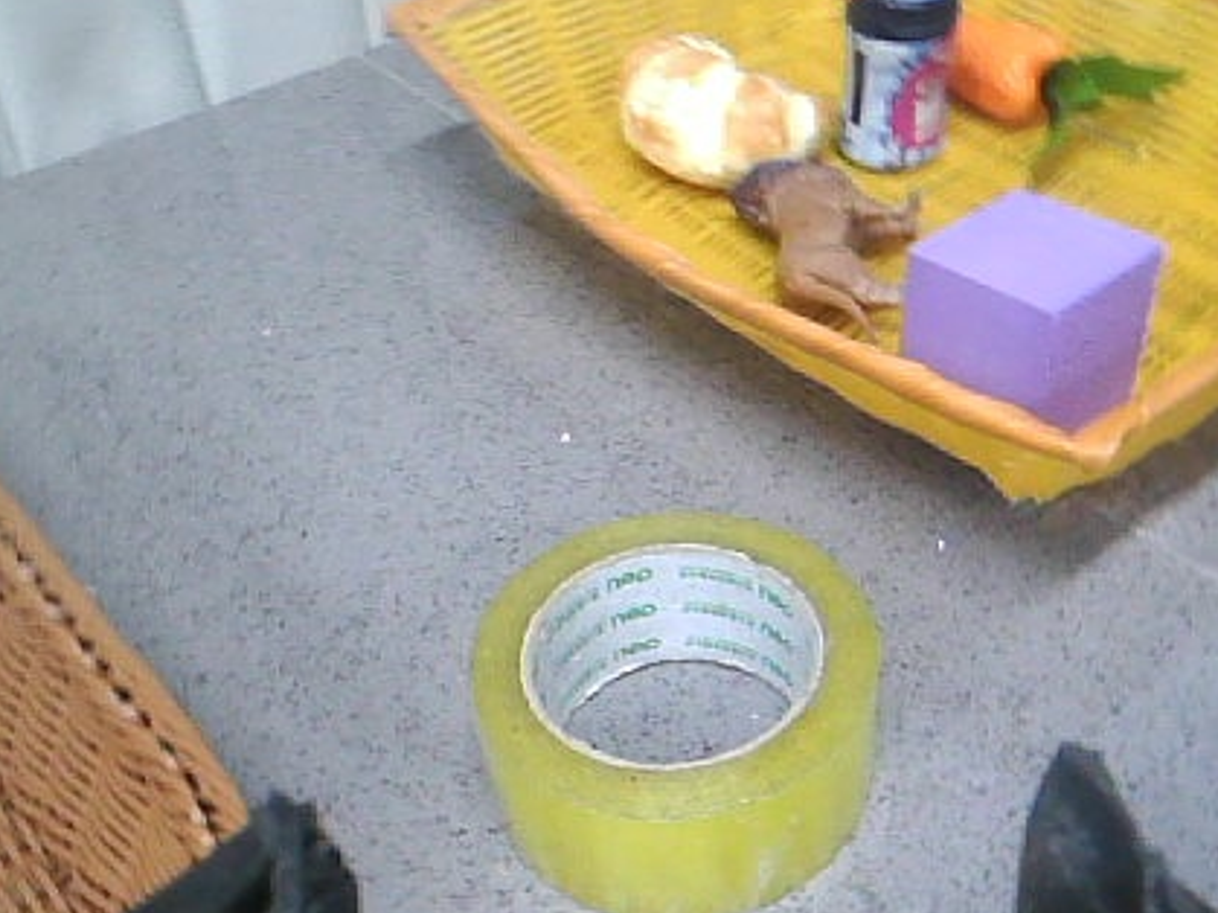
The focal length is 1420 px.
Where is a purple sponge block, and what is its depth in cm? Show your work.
Position in the image: (1033, 289)
Edge pixels: (911, 258), (1143, 344)
Apparent span = sqrt((1143 - 911)^2 + (344 - 258)^2) = 247 px
Real span: about 8.4 cm
Distance from the camera = focal length * real span / apparent span = 1420 * 8.4 / 247 = 48.3 cm
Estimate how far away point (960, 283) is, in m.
0.453
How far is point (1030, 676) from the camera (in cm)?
43.2
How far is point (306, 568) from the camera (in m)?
0.481
